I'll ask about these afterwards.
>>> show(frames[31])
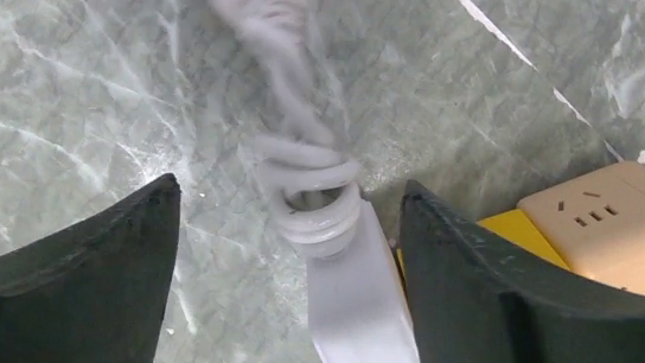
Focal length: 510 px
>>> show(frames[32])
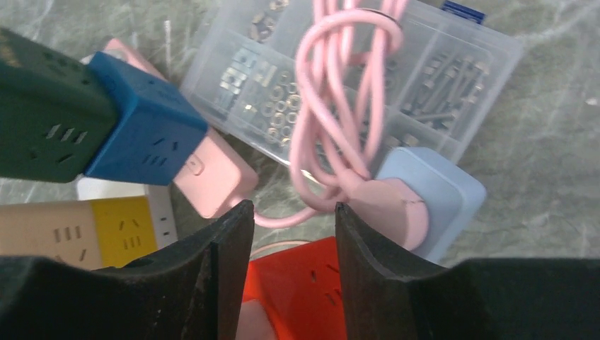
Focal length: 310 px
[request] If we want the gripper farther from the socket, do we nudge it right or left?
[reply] Right.
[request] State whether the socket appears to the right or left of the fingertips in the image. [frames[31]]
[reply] Right.
